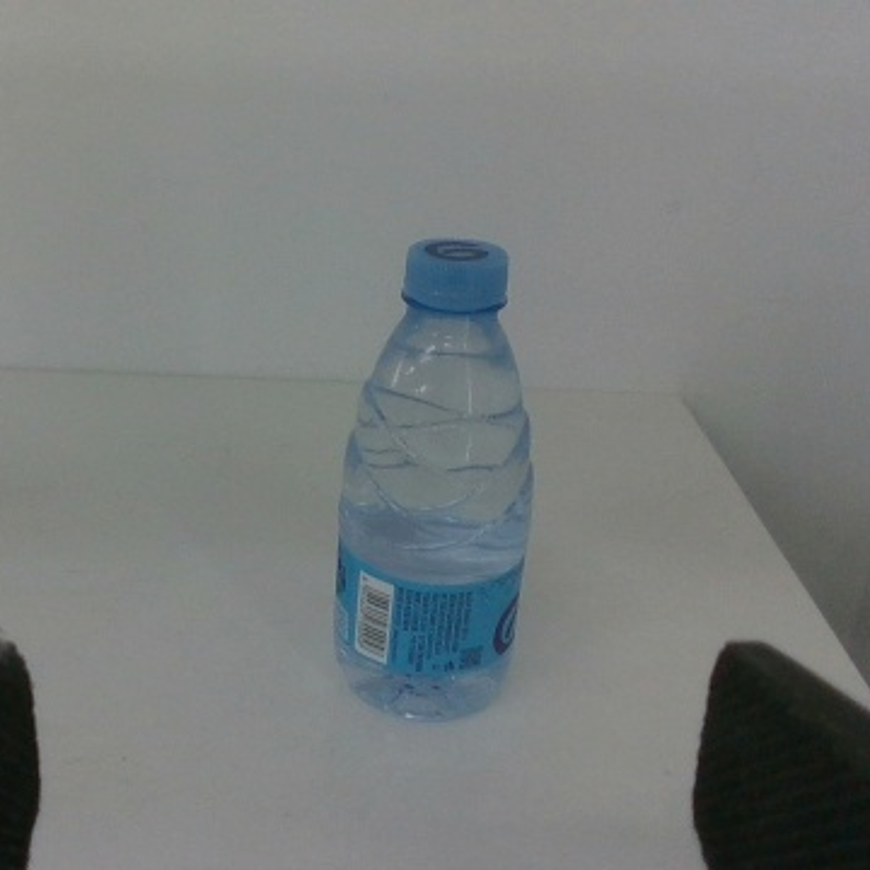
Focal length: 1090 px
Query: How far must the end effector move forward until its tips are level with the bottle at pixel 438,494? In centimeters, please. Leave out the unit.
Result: 22.2
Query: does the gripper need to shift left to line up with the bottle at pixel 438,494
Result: No
